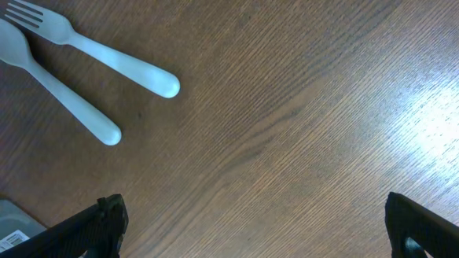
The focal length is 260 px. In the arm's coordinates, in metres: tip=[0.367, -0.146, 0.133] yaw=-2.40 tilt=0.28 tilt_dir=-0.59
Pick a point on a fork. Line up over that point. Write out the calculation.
Fork: pixel (53, 27)
Spot straight below the gripper: (260, 130)
Error right in the image ≈ -0.184 m
Error up in the image ≈ 0.090 m
Image right, in the arm's axes = (cos(yaw), sin(yaw)) = (cos(-2.40), sin(-2.40)) = (-0.737, -0.675)
Image up, in the arm's axes = (-sin(yaw), cos(yaw)) = (0.675, -0.737)
Move = error right × image right + error up × image up = -0.184 × (-0.737, -0.675) + 0.090 × (0.675, -0.737) = (0.196, 0.058) m
New position = tip + move = (0.367, -0.146) + (0.196, 0.058) = (0.563, -0.088) m
Length of the move = √(0.196² + 0.058²) = 0.204 m
Lined up before moving (within 0.02 m)? 0.204 ≥ 0.02, so no
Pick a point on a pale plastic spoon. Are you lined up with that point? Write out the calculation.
Pale plastic spoon: pixel (16, 57)
Spot straight below the gripper: (260, 130)
Error right in the image ≈ -0.221 m
Error up in the image ≈ 0.064 m
Image right, in the arm's axes = (cos(yaw), sin(yaw)) = (cos(-2.40), sin(-2.40)) = (-0.737, -0.675)
Image up, in the arm's axes = (-sin(yaw), cos(yaw)) = (0.675, -0.737)
Move = error right × image right + error up × image up = -0.221 × (-0.737, -0.675) + 0.064 × (0.675, -0.737) = (0.206, 0.102) m
New position = tip + move = (0.367, -0.146) + (0.206, 0.102) = (0.573, -0.044) m
Length of the move = √(0.206² + 0.102²) = 0.230 m
Lined up (within 0.02 m)? 0.230 ≥ 0.02, so no
